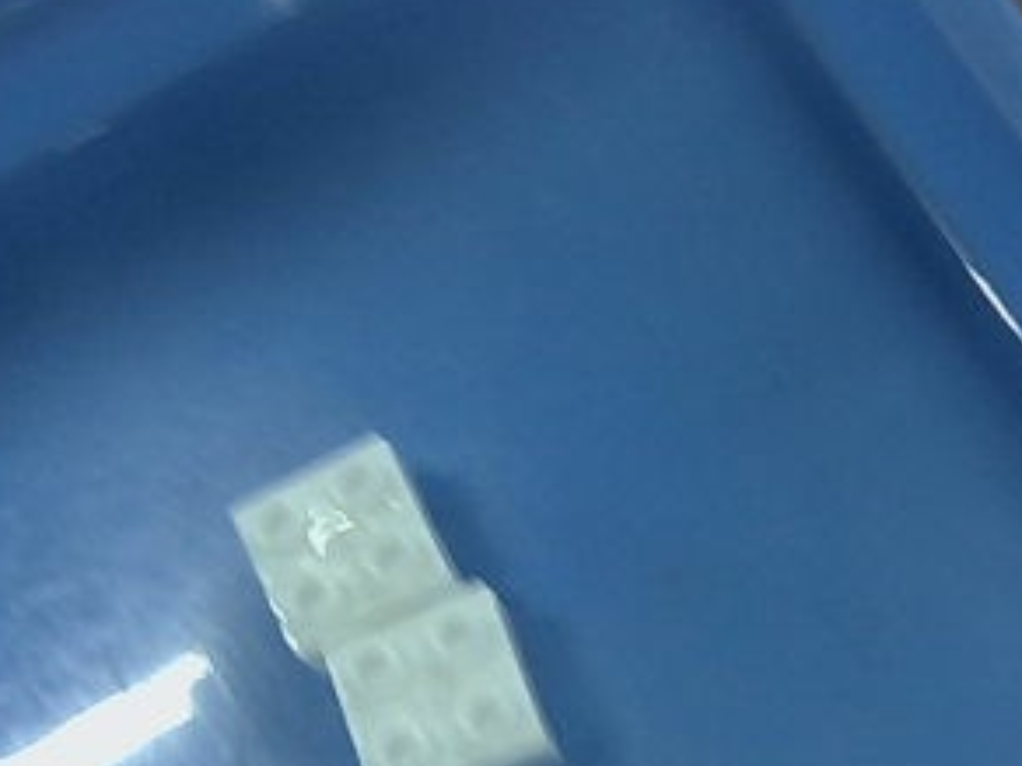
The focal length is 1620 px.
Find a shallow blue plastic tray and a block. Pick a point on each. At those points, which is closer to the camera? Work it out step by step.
Shallow blue plastic tray: pixel (551, 113), depth: about 33.8 cm
Block: pixel (435, 690), depth: about 28.5 cm
Depths: 28.5 < 33.8
Closer: block
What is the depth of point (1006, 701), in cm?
29.0
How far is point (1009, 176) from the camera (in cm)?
29.7
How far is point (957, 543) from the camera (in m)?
0.300
